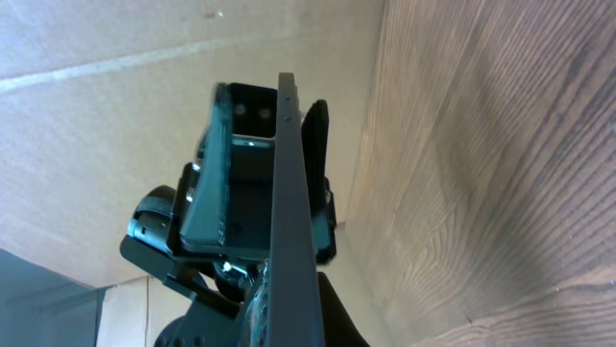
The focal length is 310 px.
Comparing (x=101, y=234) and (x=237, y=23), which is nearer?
(x=237, y=23)

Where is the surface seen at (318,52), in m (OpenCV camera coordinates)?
(0.019, -0.177, 0.462)

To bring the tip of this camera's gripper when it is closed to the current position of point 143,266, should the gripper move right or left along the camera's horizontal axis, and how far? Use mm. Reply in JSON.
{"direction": "left", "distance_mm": 129}

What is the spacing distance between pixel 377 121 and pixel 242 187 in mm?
411

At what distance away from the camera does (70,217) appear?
612mm

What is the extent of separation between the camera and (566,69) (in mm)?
224

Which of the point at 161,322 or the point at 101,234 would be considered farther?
the point at 161,322

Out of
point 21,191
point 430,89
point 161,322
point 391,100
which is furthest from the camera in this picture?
point 161,322

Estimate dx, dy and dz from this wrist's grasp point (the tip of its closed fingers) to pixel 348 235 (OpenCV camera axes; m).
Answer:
(0.140, 0.168, 0.907)

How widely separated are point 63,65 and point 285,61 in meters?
0.282

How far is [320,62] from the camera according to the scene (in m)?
0.477

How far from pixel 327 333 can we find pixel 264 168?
0.151 meters

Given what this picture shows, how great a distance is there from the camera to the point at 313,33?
43.6cm

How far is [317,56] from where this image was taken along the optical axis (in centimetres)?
46.8

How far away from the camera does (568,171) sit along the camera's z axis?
0.805 ft

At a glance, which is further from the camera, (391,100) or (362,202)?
(362,202)

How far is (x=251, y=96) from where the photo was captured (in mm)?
234

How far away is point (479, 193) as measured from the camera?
1.153ft

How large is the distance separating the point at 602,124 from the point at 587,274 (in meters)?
0.127

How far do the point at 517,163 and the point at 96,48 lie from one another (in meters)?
0.481

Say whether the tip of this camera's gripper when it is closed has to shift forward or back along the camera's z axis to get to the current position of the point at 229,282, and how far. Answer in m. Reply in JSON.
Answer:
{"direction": "forward", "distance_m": 0.135}

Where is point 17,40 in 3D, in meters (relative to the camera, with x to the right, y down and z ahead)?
(-0.321, -0.147, 0.347)

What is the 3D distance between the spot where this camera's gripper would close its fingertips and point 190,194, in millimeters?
106

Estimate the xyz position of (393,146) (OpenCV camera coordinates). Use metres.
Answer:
(0.148, -0.044, 0.525)

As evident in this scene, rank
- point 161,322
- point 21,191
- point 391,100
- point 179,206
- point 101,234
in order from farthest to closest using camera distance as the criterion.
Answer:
point 161,322 > point 101,234 > point 21,191 > point 391,100 > point 179,206

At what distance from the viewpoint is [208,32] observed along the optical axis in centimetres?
39.6

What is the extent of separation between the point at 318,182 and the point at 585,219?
9.22 inches
